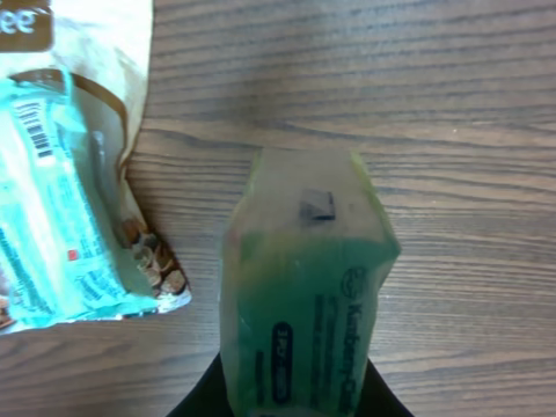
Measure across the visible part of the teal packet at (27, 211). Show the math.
Physical span ≈ 11.9 cm
Endpoints: (5, 80), (47, 325)
Span in pixels = √((47 − 5)² + (325 − 80)²) = 249 px
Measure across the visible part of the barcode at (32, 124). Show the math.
Physical span ≈ 2.4 cm
Endpoints: (27, 103), (41, 158)
Span in pixels = √((41 − 27)² + (158 − 103)²) = 57 px
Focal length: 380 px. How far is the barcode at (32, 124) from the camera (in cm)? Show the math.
Distance = focal length × physical span ÷ span in pixels = 380 × 2.4 ÷ 57 = 16.0 cm
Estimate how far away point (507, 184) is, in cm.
22.4
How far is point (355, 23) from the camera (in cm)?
19.4
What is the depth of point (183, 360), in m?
0.283
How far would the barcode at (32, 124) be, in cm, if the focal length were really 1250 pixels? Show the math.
Distance = focal length × physical span ÷ span in pixels = 1250 × 2.4 ÷ 57 = 52.6 cm
